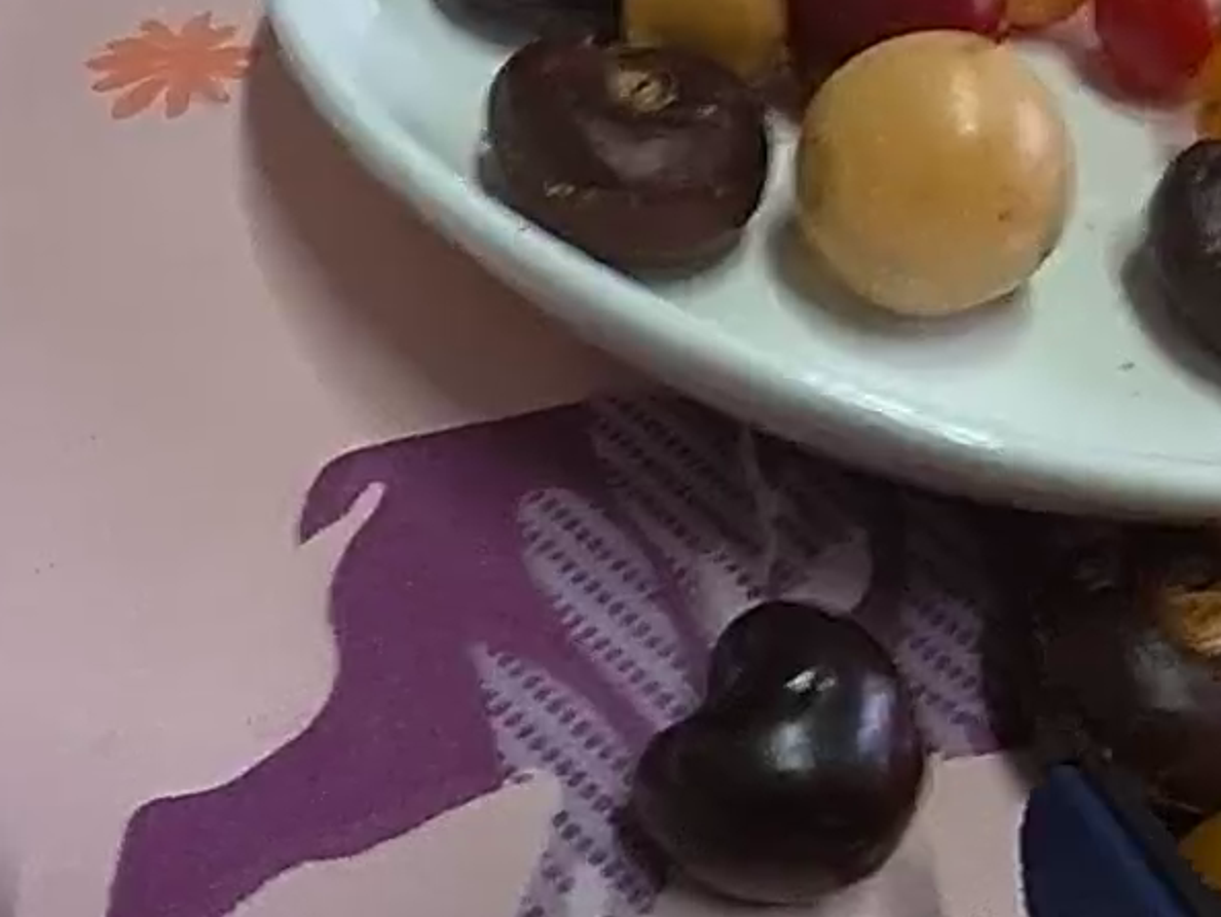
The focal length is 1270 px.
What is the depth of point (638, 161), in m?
0.169
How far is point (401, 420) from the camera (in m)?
0.175
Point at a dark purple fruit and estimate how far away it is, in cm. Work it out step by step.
Pixel: (788, 784)
Edge pixels: (711, 888), (873, 638)
Size in pixels = sqrt((873 - 711)^2 + (888 - 638)^2) = 298 px
Physical size ≈ 3.1 cm
Depth = focal length * physical size / size in pixels = 1270 * 3.1 / 298 = 13.2 cm
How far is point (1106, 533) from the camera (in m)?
0.146
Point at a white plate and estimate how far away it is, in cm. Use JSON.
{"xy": [1039, 393], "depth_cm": 16.9}
